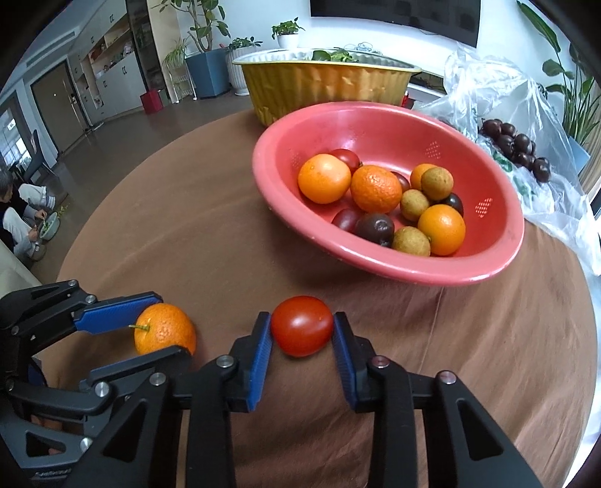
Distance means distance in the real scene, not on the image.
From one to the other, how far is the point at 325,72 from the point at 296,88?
0.034m

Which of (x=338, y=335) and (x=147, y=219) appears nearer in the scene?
(x=338, y=335)

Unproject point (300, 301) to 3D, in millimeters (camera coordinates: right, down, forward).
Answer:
(-1, 20, 112)

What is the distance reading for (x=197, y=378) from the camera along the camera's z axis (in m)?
0.067

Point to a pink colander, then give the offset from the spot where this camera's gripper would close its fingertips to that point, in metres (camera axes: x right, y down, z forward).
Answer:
(376, 263), offset (0.027, -0.035, -0.044)

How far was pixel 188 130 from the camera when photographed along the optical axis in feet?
4.554

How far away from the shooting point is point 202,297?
14.2 centimetres

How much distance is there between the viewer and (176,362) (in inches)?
3.56

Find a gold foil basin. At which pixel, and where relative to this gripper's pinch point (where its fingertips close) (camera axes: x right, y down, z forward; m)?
[327, 85], offset (0.023, -0.203, 0.042)

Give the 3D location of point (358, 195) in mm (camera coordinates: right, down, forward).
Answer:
(40, -47, 156)

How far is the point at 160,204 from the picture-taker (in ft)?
0.650

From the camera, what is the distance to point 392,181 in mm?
148

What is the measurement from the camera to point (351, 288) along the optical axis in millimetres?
141

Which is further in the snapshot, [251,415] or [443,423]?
[251,415]

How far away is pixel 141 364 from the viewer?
0.247 feet

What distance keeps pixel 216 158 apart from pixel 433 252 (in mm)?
238

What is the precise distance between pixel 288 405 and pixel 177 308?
3.17 inches

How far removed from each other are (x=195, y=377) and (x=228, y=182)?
18.4 cm

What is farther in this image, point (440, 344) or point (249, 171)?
point (249, 171)

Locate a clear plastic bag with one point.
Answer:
(526, 113)

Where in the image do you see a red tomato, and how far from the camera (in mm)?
(302, 325), 104 mm
